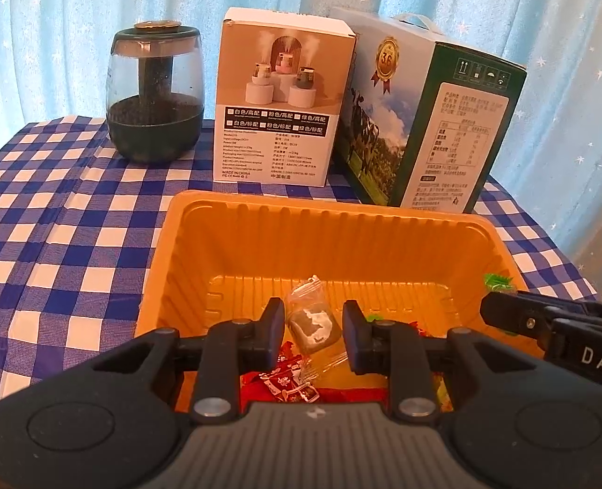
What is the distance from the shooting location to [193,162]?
0.41 m

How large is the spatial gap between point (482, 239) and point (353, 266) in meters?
0.12

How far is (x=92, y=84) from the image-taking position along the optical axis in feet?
2.03

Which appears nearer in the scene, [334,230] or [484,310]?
[484,310]

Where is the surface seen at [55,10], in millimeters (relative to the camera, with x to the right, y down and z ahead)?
(-546, -494, 485)

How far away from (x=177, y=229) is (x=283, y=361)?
4.34 inches

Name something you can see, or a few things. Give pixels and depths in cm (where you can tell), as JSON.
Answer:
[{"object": "orange plastic tray", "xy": [324, 226], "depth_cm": 26.6}, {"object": "dark glass jar", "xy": [154, 90]}, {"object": "white product box", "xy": [280, 99], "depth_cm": 33.5}, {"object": "green carton", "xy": [427, 123], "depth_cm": 28.7}, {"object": "clear-wrapped grey snack", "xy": [312, 324]}]

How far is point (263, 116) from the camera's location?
0.35 meters

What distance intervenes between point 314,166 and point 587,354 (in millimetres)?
340

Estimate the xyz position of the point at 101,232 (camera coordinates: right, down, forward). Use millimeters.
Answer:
(-192, -9, 298)

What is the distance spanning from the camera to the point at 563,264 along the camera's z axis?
36.2 cm

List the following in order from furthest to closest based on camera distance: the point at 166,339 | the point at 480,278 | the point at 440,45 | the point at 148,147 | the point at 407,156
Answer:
1. the point at 148,147
2. the point at 407,156
3. the point at 480,278
4. the point at 440,45
5. the point at 166,339

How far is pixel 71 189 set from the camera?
1.091 ft

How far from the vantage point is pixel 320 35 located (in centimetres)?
29.3

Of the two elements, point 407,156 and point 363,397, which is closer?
point 363,397

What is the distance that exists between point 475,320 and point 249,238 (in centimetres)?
20.1

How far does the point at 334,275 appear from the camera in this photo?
29.4 centimetres

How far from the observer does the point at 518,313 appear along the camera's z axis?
15.2 centimetres
